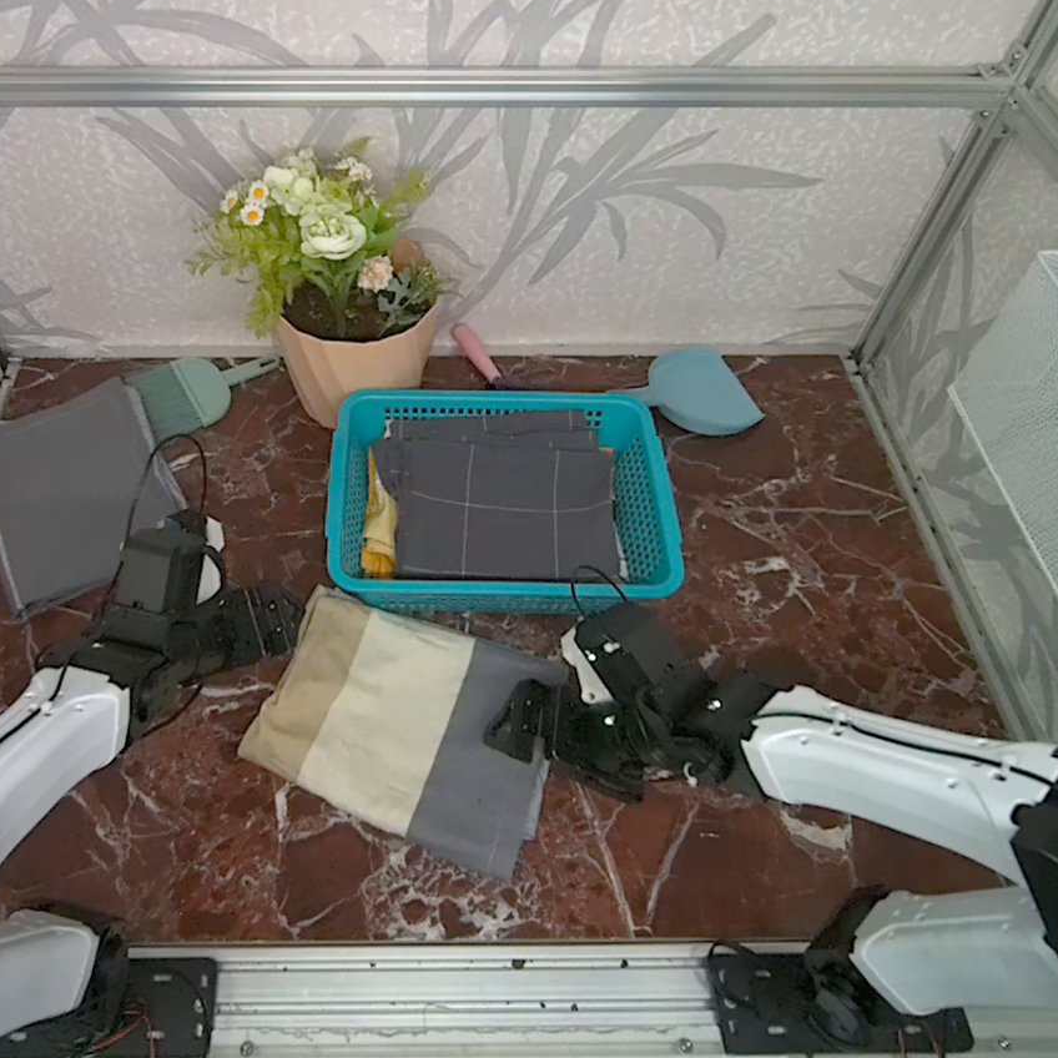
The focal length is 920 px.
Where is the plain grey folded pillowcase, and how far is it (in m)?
(85, 462), 1.103 m
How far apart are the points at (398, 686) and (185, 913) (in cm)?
27.6
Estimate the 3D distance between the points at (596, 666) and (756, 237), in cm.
68.0
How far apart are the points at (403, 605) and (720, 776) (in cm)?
40.4
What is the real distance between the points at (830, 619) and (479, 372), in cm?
50.3
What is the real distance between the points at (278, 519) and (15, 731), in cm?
54.4
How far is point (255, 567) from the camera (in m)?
1.033
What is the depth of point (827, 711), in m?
0.593
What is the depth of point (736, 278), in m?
1.198
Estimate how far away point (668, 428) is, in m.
1.149
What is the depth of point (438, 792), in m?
0.865
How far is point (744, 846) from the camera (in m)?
0.840
